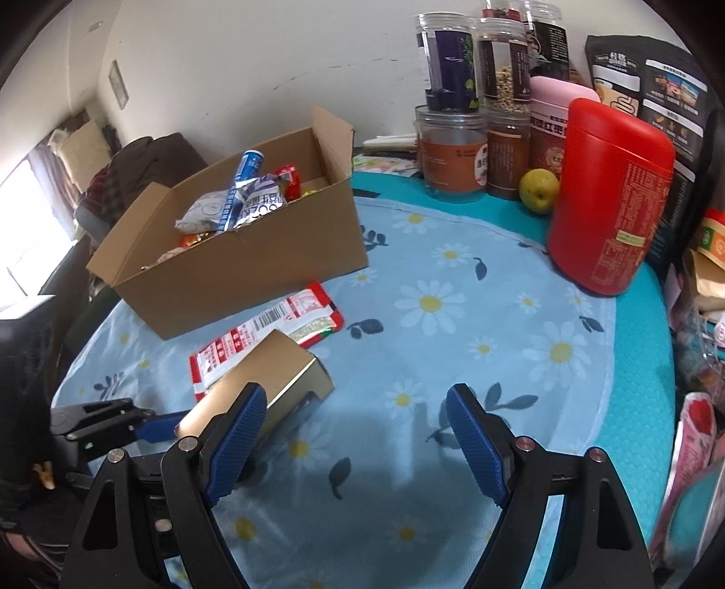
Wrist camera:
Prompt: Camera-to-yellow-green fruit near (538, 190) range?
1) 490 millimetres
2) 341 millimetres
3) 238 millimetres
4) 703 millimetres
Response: 3) 238 millimetres

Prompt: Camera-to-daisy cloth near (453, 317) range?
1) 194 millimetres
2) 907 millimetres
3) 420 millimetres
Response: 1) 194 millimetres

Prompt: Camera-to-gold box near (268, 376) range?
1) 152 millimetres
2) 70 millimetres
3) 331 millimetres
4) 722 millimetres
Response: 1) 152 millimetres

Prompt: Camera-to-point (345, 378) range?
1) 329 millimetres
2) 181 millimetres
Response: 2) 181 millimetres

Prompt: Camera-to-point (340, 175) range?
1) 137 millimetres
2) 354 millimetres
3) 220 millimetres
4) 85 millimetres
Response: 3) 220 millimetres

